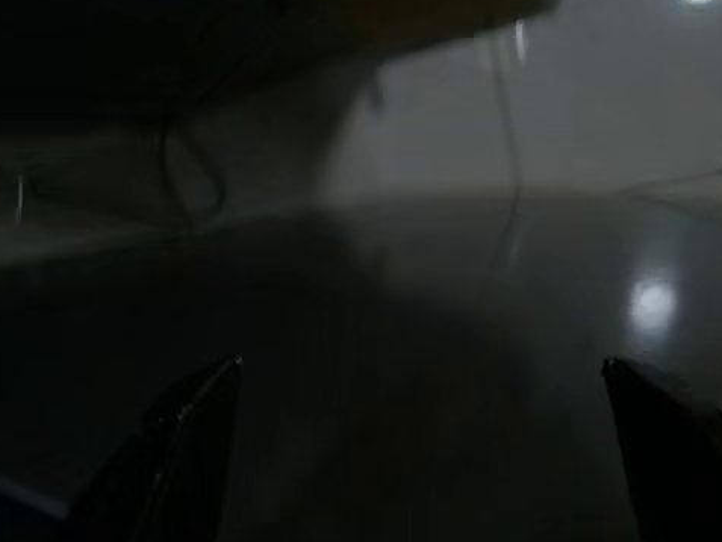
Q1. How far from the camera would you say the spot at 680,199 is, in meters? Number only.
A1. 0.791

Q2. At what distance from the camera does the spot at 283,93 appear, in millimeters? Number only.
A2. 1034

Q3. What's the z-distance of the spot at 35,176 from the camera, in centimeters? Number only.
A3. 92.7

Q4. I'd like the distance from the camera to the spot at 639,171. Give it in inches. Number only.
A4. 32.1

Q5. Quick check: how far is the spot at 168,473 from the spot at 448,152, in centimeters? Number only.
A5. 89.6

